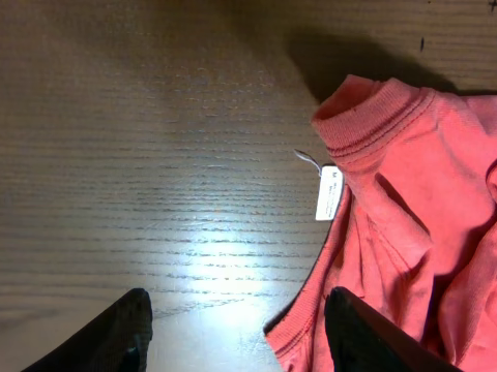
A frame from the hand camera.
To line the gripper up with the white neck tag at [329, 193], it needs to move 2.0 inches to the right.
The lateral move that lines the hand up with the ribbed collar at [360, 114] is 1.9 inches to the right.
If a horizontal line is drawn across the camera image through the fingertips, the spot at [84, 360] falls below it.
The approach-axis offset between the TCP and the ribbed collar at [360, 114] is 2.3 inches.
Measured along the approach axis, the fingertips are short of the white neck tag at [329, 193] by 3.7 inches.
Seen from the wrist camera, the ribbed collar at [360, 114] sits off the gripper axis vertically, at 1.6 inches up.
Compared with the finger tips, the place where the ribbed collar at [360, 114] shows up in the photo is higher.
